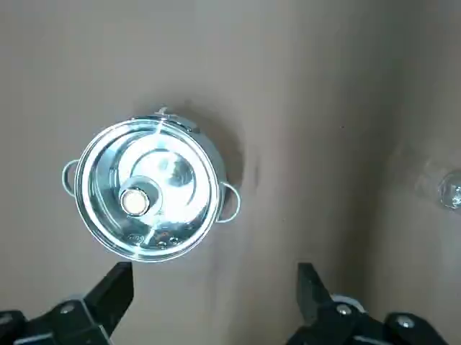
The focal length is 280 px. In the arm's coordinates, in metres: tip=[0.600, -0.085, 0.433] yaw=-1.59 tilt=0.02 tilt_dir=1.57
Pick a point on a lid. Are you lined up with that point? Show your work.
Lid: pixel (148, 187)
Spot straight below the gripper: (235, 173)
Gap right in the image: about -0.130 m
Gap up in the image: about 0.000 m
Image right, in the arm's axes = (cos(yaw), sin(yaw)) = (cos(-1.59), sin(-1.59)) = (-0.019, -1.000)
Image up, in the arm's axes = (-sin(yaw), cos(yaw)) = (1.000, -0.019)
Move = gap right * image right + gap up * image up = -0.130 * (-0.019, -1.000) + 0.000 * (1.000, -0.019) = (0.002, 0.130) m
New position = tip + move = (0.600, -0.085) + (0.002, 0.130) = (0.602, 0.045) m
Length of the move = sqrt(0.002^2 + 0.130^2) = 0.130 m
Lined up (within 0.02 m)? 0.130 >= 0.02, so no
